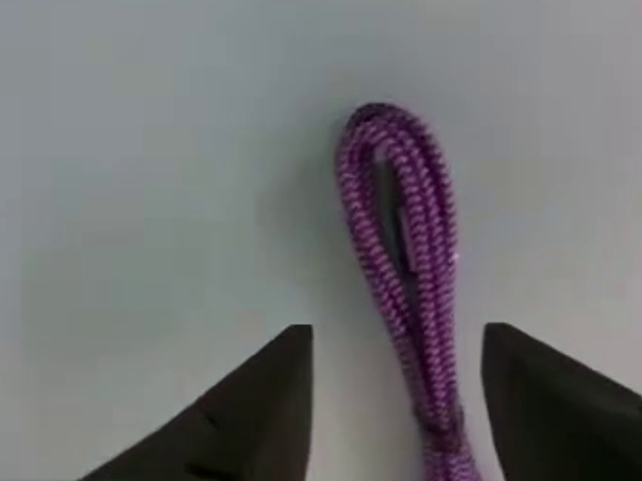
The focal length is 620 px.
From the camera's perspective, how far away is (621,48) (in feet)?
0.522

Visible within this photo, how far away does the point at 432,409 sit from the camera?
0.160 metres

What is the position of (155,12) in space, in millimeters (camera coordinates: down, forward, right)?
(-51, 143, -37)

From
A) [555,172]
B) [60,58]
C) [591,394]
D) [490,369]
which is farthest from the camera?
[555,172]

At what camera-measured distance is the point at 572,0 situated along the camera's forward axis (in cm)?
15.5

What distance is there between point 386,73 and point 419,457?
0.106 meters

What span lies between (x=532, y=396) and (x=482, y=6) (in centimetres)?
10.5

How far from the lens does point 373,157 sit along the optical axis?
5.91 inches

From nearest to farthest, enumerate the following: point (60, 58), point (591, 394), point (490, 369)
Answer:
1. point (591, 394)
2. point (490, 369)
3. point (60, 58)

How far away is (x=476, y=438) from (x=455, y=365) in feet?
0.078

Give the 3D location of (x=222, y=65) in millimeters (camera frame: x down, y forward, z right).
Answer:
(-41, 147, -23)

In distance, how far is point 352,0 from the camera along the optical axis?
14.8cm

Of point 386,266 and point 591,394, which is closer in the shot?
point 591,394

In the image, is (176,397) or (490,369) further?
(176,397)

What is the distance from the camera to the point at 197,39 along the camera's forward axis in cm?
14.5

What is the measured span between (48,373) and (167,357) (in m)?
0.029

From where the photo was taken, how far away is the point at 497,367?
97 mm

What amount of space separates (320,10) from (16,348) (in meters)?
0.109

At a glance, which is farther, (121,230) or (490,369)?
(121,230)

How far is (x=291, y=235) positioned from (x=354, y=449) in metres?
0.063

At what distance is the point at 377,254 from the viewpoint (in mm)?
150

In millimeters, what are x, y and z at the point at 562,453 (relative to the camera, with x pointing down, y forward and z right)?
(27, 76, 30)

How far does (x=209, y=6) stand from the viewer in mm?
144
